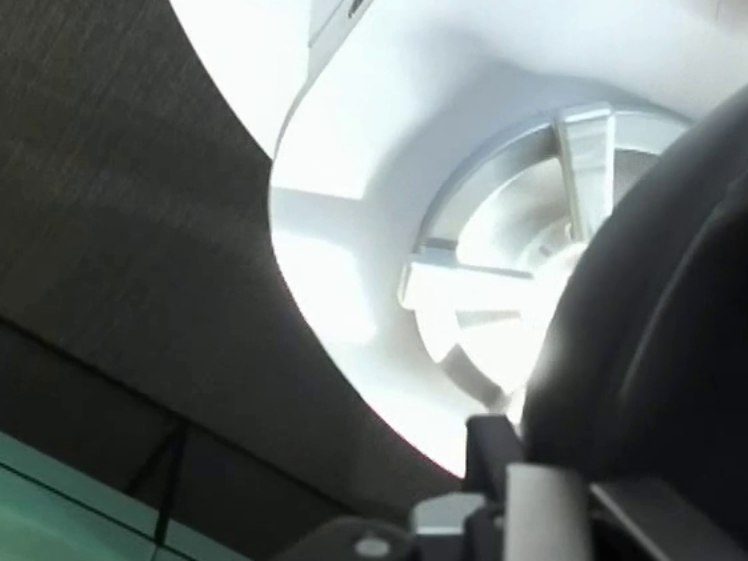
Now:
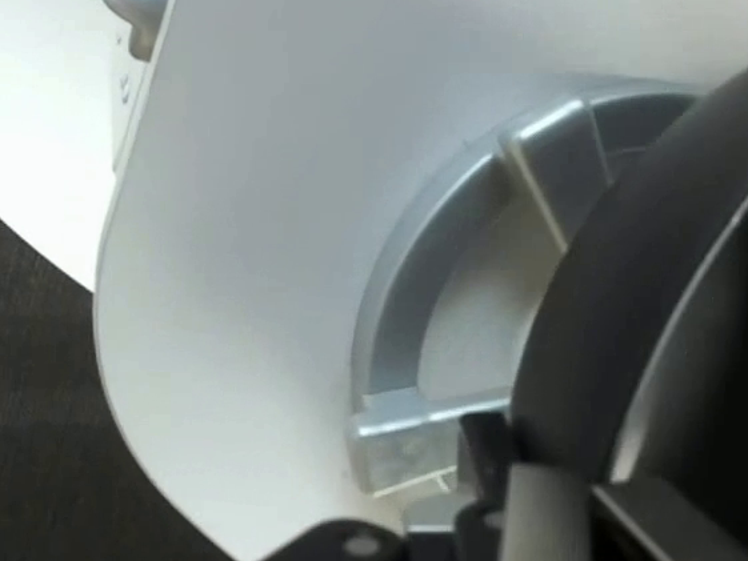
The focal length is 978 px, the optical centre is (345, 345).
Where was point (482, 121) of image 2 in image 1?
[550, 102]
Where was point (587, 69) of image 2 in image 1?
[627, 89]
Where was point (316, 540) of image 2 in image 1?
on the gripper
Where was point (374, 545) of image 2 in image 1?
on the gripper
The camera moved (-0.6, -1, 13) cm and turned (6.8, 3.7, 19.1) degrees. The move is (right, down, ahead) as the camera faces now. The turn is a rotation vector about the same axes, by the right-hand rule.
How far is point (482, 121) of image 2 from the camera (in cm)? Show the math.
In image 1: (550, 102)
Lens distortion: small
Corrected for the turn = (550, 102) rotated by (-6.8, -3.7, -19.1) degrees = (413, 181)
Shift in x = 413 - 482 = -69 px
Pixels from centre = 413 - 345 = 68 px
Depth = (focal length × move right - pixels from centre × move ahead) / shift = (978 × (-0.6) - 68 × 13) / (-69) = (-586.8 - 884) / (-69) = -1470.8 / (-69) = 21.3 cm
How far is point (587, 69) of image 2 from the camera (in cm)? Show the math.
In image 1: (627, 89)
Lens distortion: small
Corrected for the turn = (627, 89) rotated by (-6.8, -3.7, -19.1) degrees = (478, 146)
Shift in x = 478 - 587 = -109 px
Pixels from centre = 478 - 345 = 133 px
Depth = (focal length × move right - pixels from centre × move ahead) / shift = (978 × (-0.6) - 133 × 13) / (-109) = (-586.8 - 1729) / (-109) = -2315.8 / (-109) = 21.2 cm
